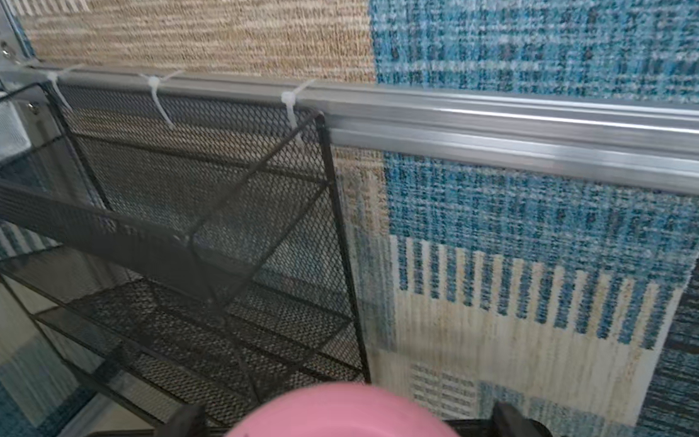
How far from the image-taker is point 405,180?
0.343 m

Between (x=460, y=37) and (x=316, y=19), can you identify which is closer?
(x=460, y=37)

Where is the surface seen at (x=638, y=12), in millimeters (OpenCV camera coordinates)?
(151, -102, 219)

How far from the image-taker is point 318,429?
0.257 feet

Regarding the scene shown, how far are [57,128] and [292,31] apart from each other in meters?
0.281

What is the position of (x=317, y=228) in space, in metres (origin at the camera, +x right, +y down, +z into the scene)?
(-0.031, 0.009, 0.416)

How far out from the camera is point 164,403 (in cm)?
52.5

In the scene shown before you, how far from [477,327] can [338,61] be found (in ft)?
0.826

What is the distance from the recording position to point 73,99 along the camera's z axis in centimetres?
38.9

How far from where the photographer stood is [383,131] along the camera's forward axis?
0.832 feet

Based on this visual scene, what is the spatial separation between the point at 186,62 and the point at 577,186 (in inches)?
12.79

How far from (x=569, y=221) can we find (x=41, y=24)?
20.36 inches

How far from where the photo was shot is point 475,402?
1.449 ft

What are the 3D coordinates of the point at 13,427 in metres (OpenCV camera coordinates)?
(-0.424, 0.246, 0.544)

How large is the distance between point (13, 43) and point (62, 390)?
1.403ft

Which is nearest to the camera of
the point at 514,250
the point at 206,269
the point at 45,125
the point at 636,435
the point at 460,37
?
the point at 206,269

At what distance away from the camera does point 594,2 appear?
0.224 m

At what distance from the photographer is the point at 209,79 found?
1.024 ft

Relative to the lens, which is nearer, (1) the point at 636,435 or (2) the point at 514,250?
(2) the point at 514,250

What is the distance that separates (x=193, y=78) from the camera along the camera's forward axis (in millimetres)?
323

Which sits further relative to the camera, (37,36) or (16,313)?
(16,313)

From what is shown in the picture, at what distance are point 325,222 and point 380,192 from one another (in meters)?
0.071

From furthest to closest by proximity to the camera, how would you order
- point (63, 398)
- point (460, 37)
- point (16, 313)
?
1. point (63, 398)
2. point (16, 313)
3. point (460, 37)
